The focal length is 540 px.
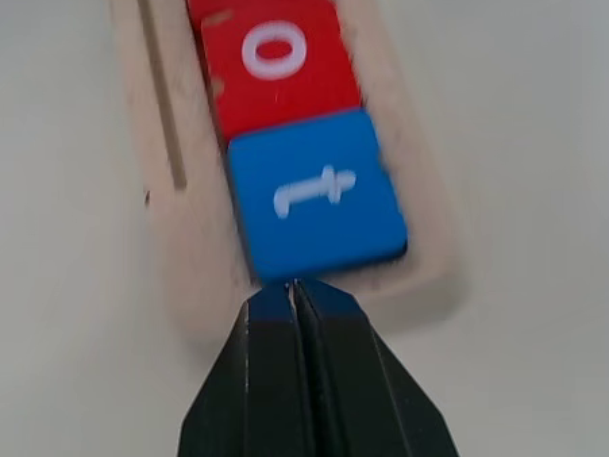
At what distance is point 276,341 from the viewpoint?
73mm

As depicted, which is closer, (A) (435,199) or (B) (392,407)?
(B) (392,407)

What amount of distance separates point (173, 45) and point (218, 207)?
4.6 cm

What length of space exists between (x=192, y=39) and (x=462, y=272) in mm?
85

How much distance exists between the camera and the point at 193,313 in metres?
0.111

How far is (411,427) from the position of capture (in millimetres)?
63

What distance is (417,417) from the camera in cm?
6.4

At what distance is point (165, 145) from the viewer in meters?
0.123

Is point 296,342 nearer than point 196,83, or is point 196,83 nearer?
point 296,342

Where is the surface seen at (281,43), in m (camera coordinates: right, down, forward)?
(-0.006, -0.044, 0.129)

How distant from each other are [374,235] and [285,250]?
0.019 meters

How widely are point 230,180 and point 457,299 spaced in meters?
0.056

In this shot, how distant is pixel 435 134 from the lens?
0.127m

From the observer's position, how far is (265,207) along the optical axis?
0.114m

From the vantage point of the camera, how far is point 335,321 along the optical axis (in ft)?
0.250

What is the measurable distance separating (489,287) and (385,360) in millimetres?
53

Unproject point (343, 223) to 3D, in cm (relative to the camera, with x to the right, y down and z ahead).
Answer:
(0.8, -0.1, 11.3)

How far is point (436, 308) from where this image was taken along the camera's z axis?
0.114 meters

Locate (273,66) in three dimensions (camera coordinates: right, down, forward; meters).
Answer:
(-0.007, -0.038, 0.127)

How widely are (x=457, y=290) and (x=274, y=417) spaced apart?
6.5cm
